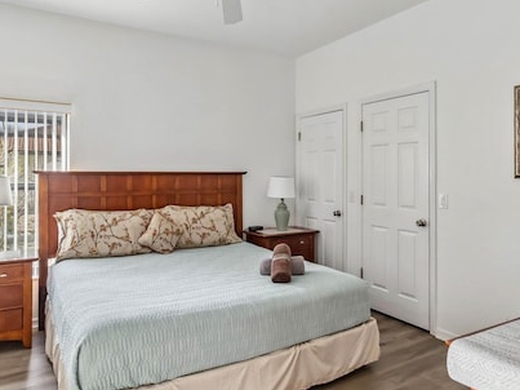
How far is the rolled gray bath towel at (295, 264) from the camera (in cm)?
274.6
